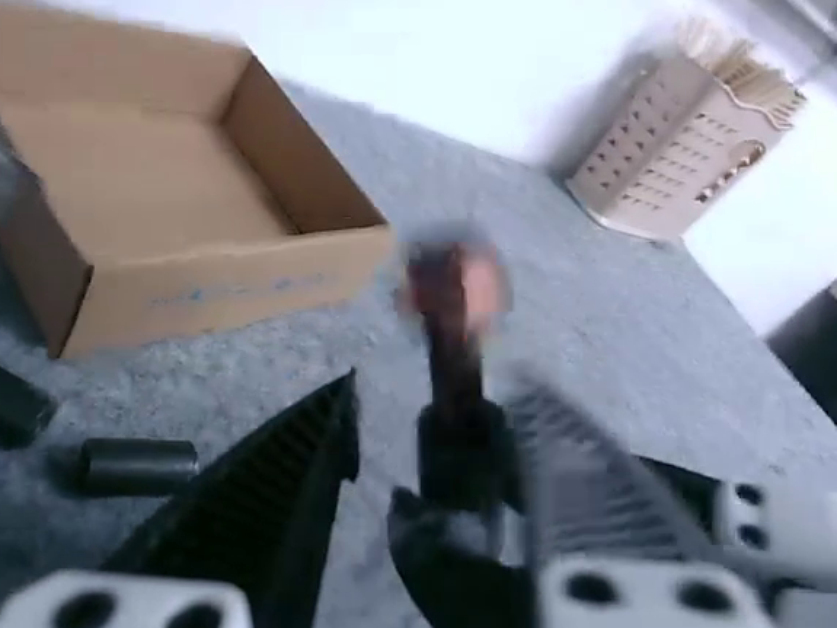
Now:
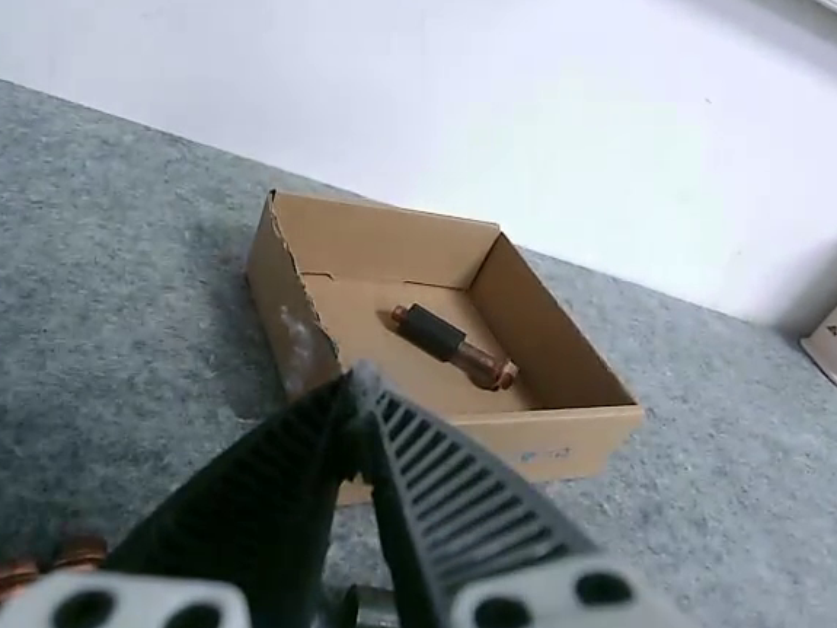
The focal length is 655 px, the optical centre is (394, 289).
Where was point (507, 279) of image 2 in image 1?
[261, 107]
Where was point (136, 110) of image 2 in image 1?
out of view
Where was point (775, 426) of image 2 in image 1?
[534, 254]
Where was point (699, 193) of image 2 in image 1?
[471, 24]
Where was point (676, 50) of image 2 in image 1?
out of view
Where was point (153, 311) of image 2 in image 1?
out of view
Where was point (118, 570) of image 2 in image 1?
on the gripper
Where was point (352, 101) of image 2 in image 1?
out of view
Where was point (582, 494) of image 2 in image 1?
[342, 323]
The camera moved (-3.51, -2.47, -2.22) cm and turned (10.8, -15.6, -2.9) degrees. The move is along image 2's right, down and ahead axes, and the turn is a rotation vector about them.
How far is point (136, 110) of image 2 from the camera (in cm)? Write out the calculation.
Match in image 1: out of view, so can't triangulate
Estimated depth ≈ 43.0 cm
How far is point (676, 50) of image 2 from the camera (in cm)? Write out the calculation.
Match in image 1: out of view, so can't triangulate
Estimated depth ≈ 44.8 cm
